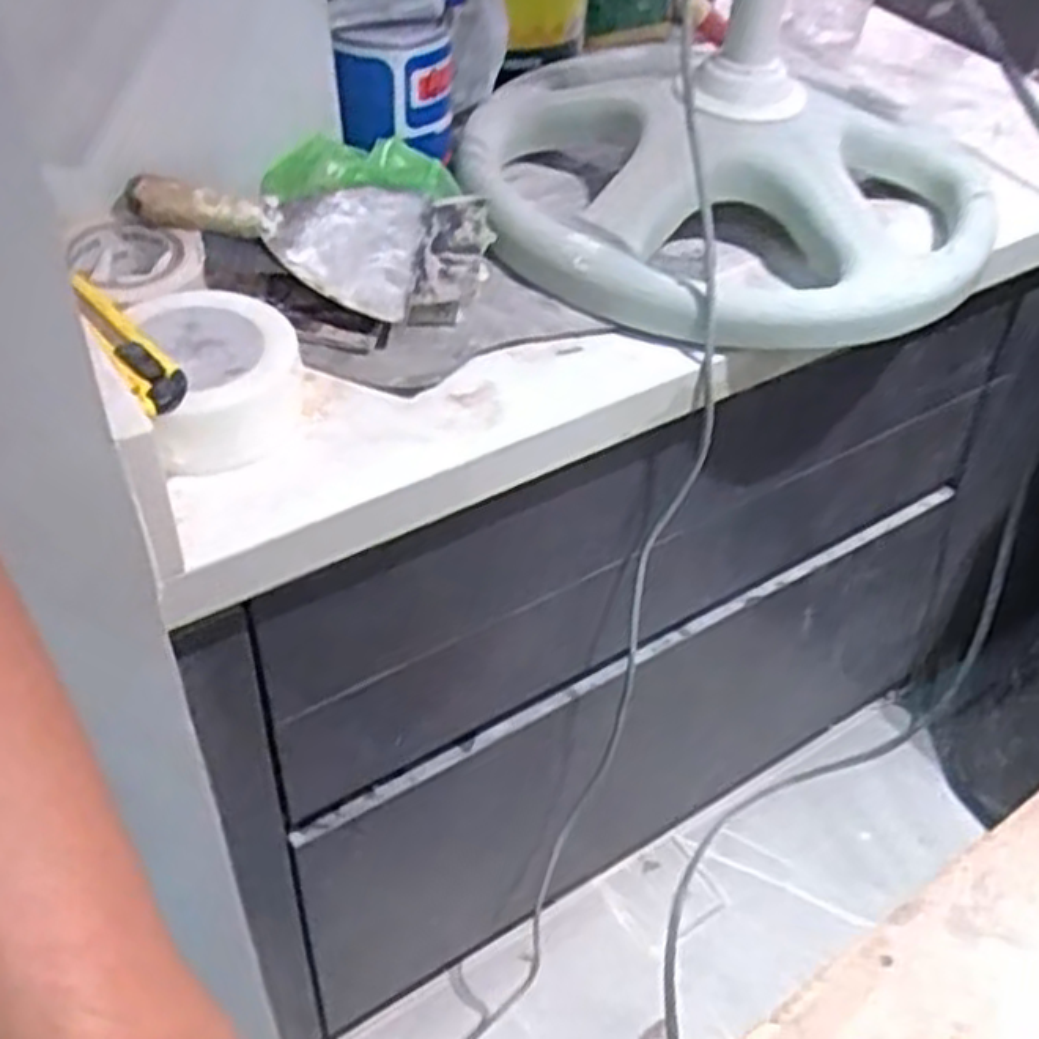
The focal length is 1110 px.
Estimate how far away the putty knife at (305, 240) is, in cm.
74.9
